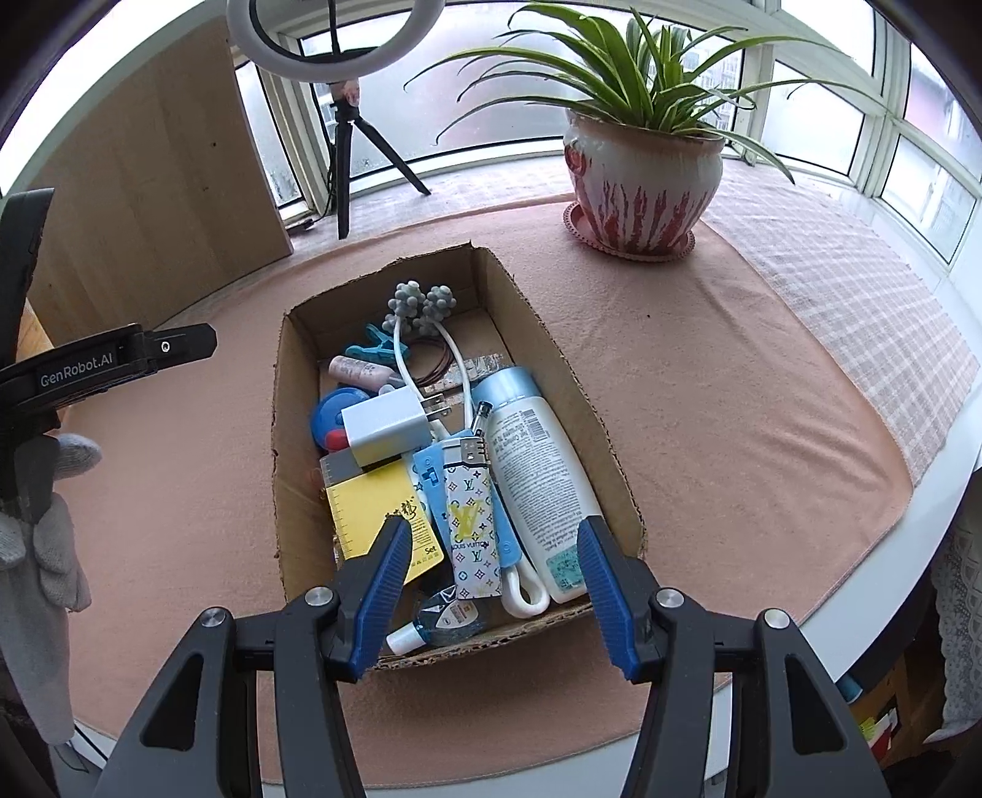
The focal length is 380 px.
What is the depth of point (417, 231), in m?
0.408
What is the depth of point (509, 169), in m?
0.505
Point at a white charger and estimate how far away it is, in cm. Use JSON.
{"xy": [390, 425], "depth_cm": 20.3}
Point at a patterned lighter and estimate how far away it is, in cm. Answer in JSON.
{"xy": [465, 455], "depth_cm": 18.8}
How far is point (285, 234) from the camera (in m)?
0.413
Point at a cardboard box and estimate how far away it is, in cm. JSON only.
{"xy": [492, 317], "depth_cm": 30.1}
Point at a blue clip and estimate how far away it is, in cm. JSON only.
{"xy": [383, 353], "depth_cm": 27.3}
